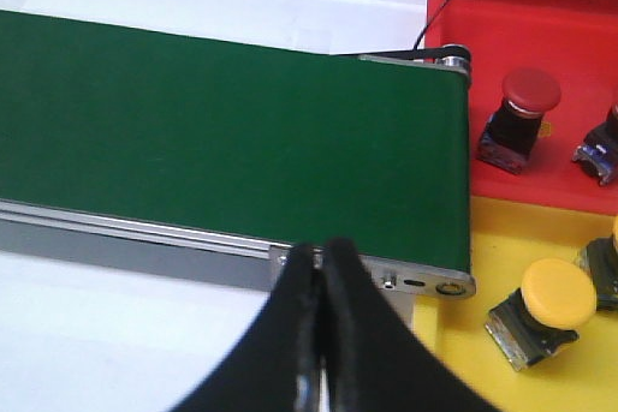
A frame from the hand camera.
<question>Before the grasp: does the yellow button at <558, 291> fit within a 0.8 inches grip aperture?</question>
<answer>no</answer>
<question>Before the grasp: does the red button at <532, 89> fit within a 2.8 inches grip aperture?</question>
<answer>yes</answer>
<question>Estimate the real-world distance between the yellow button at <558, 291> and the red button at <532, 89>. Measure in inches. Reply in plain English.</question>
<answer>About 5.5 inches, straight-line.</answer>
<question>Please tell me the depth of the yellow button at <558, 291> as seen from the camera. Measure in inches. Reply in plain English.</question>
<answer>That's 11.9 inches.</answer>
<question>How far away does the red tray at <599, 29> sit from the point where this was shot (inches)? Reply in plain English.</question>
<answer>Close to 21.1 inches.</answer>
